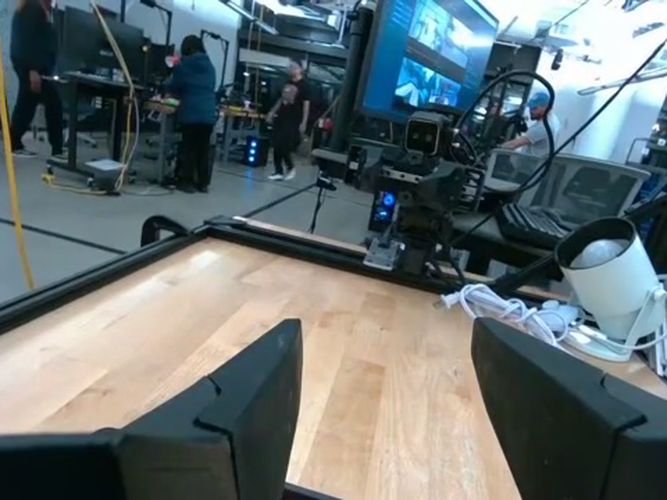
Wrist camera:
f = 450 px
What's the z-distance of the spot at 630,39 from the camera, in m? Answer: 4.74 meters
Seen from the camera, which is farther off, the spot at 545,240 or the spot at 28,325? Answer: The spot at 545,240
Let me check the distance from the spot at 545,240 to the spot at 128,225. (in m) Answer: 3.15 meters
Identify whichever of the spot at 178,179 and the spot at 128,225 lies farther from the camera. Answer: The spot at 178,179
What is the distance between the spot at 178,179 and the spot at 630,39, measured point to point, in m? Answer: 4.98 meters
